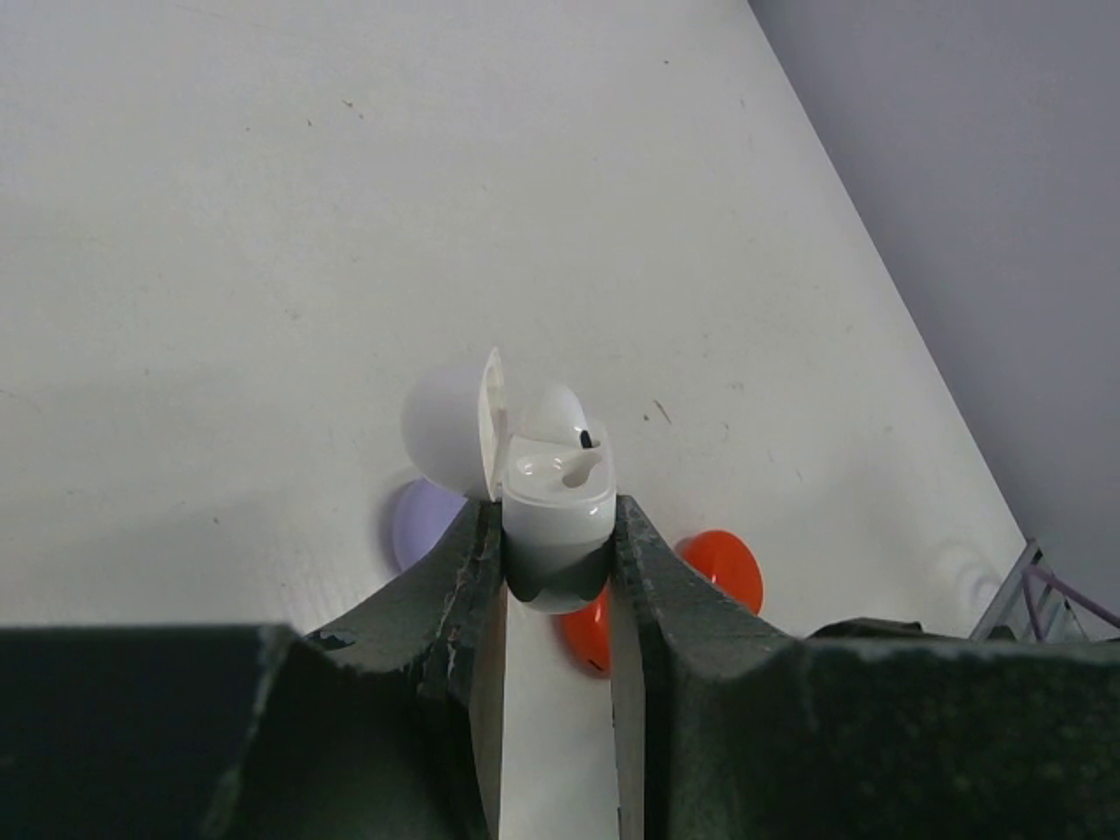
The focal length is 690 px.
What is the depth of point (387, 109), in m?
0.33
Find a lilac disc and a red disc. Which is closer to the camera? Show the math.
Lilac disc: pixel (426, 511), depth ≈ 23.6 cm
Red disc: pixel (718, 555), depth ≈ 32.8 cm
Depths: 23.6 < 32.8
Closer to the camera: lilac disc
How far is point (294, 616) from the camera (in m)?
0.21
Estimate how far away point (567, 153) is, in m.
0.41
